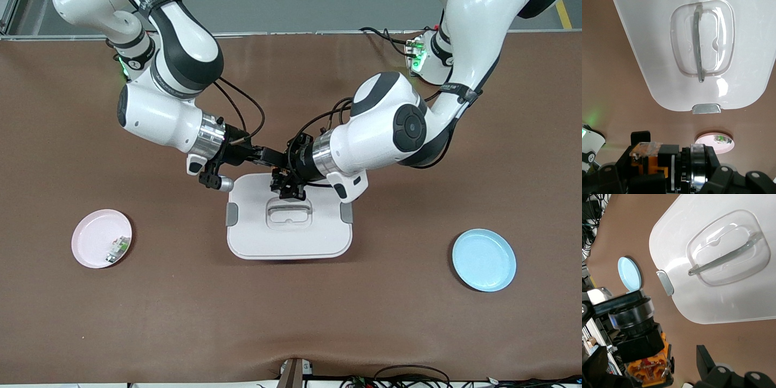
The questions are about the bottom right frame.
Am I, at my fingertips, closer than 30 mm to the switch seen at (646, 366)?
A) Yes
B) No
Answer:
B
